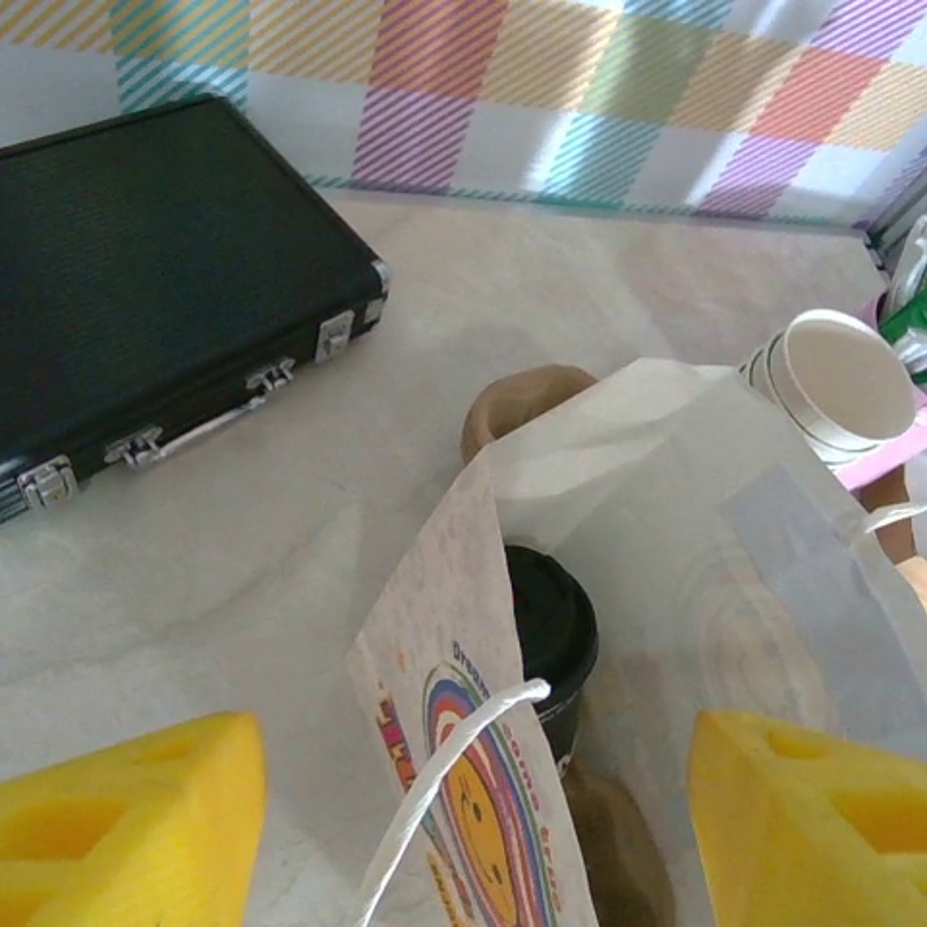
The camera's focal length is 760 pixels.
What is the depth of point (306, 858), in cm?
39.3
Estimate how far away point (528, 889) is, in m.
0.23
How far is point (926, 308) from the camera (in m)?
0.43
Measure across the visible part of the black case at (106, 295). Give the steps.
Physical size ≈ 21.5 cm
Opposite edges: (41, 140), (171, 450)
Size in the image = √((171 - 41)² + (450 - 140)²) = 336 px
